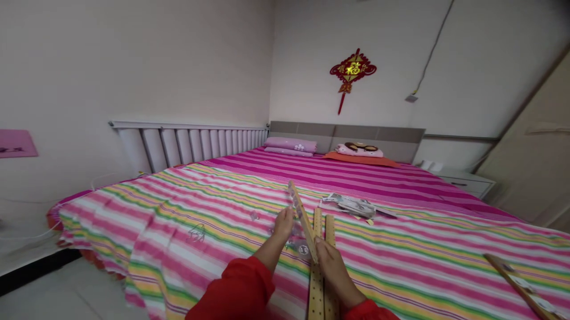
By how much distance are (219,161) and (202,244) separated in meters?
0.975

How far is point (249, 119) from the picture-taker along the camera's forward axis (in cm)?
193.7

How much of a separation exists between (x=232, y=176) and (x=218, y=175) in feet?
0.352

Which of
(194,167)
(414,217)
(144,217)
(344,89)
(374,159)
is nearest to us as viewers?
(144,217)

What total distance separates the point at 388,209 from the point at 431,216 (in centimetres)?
18.9

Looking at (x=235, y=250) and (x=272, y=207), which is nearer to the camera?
(x=235, y=250)

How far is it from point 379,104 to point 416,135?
0.757 metres

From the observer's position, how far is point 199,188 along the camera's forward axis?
30.41 inches

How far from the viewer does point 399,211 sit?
2.204ft

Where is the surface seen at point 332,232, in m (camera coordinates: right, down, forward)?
(0.191, 0.337, 0.497)

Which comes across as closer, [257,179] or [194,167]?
[257,179]

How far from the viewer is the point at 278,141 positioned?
1875 mm

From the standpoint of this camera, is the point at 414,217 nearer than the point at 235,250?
No

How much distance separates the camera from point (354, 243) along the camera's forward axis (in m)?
0.478

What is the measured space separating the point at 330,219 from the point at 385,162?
1388 mm

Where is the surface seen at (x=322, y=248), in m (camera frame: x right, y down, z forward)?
(0.108, 0.282, 0.340)

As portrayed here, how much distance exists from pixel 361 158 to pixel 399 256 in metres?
1.365

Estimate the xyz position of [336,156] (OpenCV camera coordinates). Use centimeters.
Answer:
(68.5, -8.6, 166.6)

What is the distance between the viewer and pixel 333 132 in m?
2.062

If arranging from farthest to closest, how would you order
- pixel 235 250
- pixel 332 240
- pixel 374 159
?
pixel 374 159 → pixel 332 240 → pixel 235 250

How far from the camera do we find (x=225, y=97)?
165.8 centimetres

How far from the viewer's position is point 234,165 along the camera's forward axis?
1.239m

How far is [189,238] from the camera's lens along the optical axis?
0.458m
